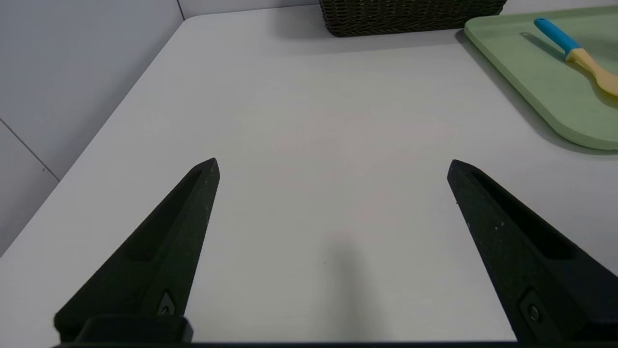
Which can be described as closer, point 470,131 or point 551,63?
point 470,131

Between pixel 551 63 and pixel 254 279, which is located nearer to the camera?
pixel 254 279

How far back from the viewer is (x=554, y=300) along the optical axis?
69mm

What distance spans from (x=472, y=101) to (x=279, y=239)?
0.767ft

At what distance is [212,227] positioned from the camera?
224 millimetres

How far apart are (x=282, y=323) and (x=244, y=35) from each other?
1.428 feet

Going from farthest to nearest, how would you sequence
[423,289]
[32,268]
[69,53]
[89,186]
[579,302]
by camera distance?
[69,53] → [89,186] → [32,268] → [423,289] → [579,302]

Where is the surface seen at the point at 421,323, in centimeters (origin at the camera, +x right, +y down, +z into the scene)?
(6.1, 7.9, 16.6)

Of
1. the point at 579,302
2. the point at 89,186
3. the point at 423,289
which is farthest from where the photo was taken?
the point at 89,186

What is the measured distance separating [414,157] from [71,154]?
0.336 metres

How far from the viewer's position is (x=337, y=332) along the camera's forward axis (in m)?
0.167

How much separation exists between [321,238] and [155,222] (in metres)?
0.138

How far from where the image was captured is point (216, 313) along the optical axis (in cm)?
18.0

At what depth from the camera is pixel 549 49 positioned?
360 mm

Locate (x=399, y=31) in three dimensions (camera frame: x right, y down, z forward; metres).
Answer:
(0.126, -0.200, 0.430)

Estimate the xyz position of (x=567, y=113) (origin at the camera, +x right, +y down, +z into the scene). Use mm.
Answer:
(230, -56, 274)

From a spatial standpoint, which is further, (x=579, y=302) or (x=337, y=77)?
(x=337, y=77)

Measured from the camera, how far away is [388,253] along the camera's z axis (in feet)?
0.649

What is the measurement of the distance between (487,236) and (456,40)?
0.386 meters

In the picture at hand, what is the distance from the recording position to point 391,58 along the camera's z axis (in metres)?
0.381

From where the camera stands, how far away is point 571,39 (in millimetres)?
338

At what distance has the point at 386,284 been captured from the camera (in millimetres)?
183

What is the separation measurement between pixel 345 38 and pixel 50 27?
33.5cm
